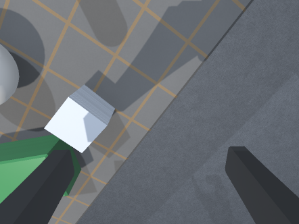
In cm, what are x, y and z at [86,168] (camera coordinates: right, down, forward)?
(-5.2, 4.7, 15.0)

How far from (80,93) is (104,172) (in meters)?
0.075

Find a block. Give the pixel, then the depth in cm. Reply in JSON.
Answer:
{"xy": [80, 119], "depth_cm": 10.3}

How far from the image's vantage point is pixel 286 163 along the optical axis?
1275 mm

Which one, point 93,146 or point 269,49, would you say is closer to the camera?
point 93,146

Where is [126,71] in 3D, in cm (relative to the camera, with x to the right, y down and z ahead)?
(-1.5, -2.6, 11.8)

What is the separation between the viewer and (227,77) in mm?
1030

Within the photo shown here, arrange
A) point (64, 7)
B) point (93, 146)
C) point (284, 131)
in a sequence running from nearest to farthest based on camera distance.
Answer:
1. point (64, 7)
2. point (93, 146)
3. point (284, 131)

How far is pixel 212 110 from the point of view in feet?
3.644

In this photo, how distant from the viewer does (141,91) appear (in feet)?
0.405

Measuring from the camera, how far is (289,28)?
3.044 feet

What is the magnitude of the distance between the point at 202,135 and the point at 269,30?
0.689 meters

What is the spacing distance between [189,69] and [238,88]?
42.01 inches

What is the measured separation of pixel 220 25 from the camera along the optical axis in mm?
107

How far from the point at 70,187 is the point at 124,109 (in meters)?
0.068

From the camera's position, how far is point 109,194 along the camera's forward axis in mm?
1388

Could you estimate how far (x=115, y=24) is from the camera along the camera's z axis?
0.107m

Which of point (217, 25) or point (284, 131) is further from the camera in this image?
point (284, 131)
